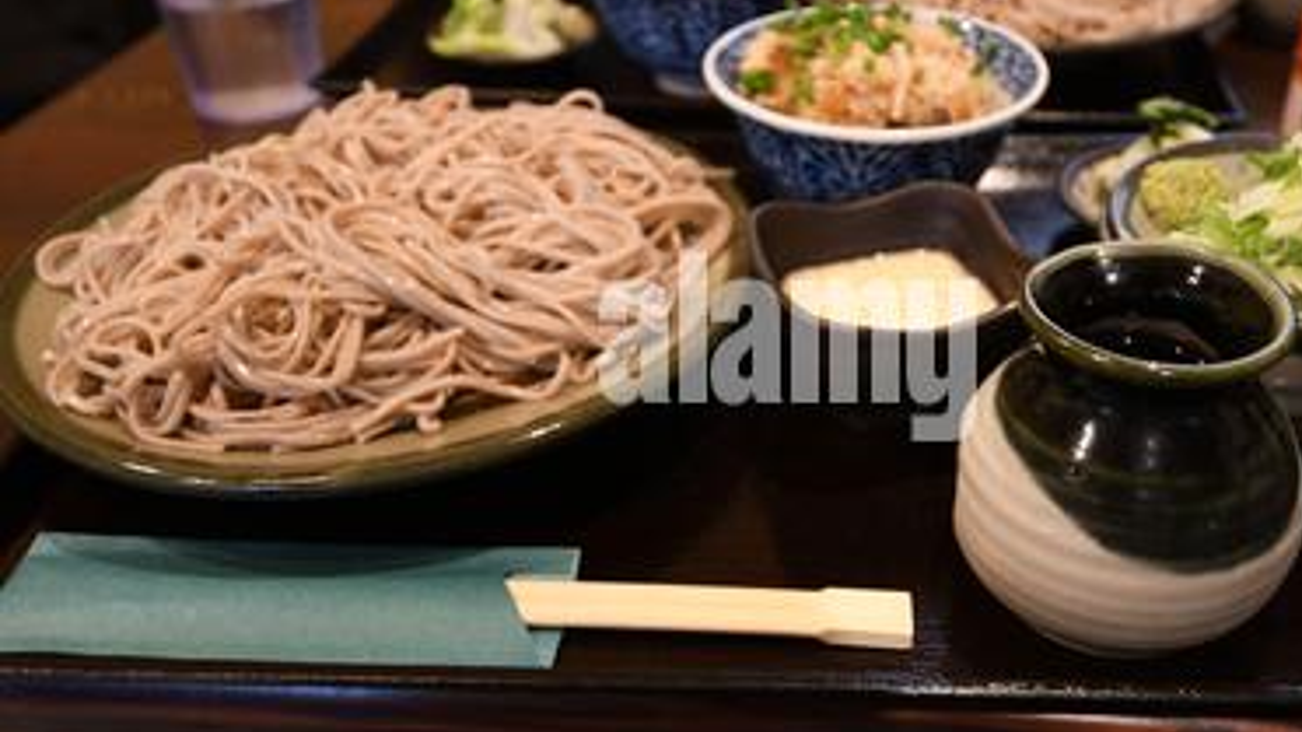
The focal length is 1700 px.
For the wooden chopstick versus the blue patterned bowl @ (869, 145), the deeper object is the blue patterned bowl.
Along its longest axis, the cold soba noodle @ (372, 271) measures 205mm.
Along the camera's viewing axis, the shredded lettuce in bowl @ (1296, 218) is 479mm out.
